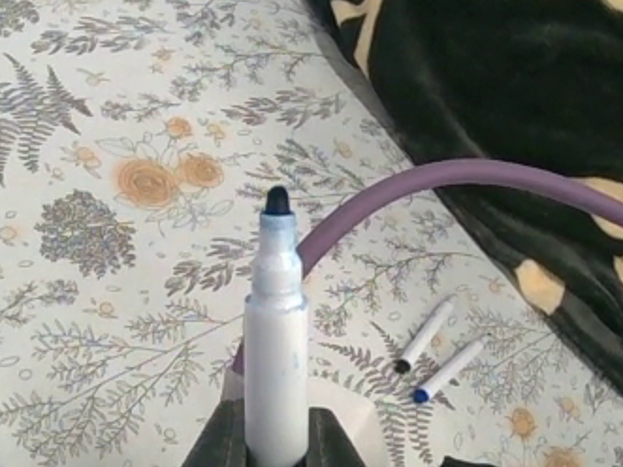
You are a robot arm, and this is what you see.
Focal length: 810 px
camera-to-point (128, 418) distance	16.8 in
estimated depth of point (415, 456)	18.9 in
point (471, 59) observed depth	24.2 in
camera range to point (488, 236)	24.1 in
